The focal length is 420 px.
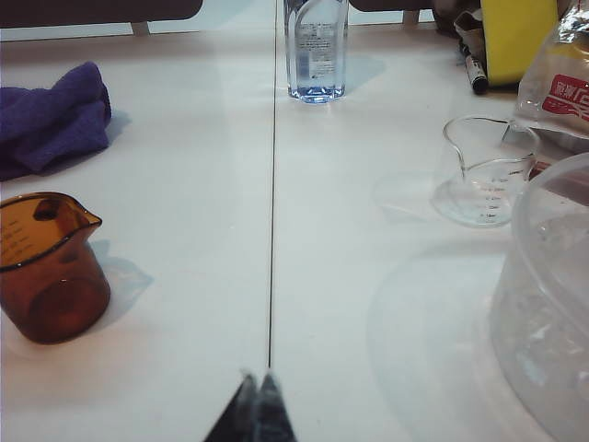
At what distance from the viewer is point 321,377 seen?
20.6 cm

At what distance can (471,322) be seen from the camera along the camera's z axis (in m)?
0.23

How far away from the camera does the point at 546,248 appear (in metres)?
0.20

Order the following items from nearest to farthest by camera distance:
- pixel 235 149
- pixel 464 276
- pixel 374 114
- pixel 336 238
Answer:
pixel 464 276
pixel 336 238
pixel 235 149
pixel 374 114

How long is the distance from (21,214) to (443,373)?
9.29 inches

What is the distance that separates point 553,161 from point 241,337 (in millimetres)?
285

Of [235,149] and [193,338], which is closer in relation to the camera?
[193,338]

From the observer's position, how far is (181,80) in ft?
1.62

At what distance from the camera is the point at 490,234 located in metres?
0.28

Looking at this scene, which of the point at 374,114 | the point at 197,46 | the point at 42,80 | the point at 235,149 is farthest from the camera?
the point at 197,46

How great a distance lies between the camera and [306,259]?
0.27m

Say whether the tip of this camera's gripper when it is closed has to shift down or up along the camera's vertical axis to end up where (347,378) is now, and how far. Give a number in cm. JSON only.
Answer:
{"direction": "down", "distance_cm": 4.0}

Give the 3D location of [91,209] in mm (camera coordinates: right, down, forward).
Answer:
(-156, -8, 314)

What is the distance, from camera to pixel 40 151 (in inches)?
13.53

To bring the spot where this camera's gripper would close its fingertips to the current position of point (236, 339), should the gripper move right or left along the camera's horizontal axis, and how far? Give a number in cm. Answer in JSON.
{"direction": "left", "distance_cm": 2.5}

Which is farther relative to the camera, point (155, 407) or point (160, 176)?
point (160, 176)

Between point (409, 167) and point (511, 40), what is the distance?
202 millimetres

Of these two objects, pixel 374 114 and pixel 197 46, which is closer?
pixel 374 114

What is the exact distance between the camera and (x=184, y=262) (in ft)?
0.88

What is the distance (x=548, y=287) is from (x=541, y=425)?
0.07 m

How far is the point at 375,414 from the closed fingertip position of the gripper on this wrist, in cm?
11.7

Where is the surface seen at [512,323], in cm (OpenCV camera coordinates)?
(10.0, 4.9, 19.9)

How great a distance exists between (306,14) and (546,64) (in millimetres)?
208

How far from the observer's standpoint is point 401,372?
20.7 cm

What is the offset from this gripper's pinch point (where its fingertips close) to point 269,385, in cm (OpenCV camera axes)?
(-0.6, 4.3, 10.8)

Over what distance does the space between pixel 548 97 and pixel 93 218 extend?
0.34 metres

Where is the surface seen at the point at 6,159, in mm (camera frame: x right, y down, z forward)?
(-239, -49, 343)
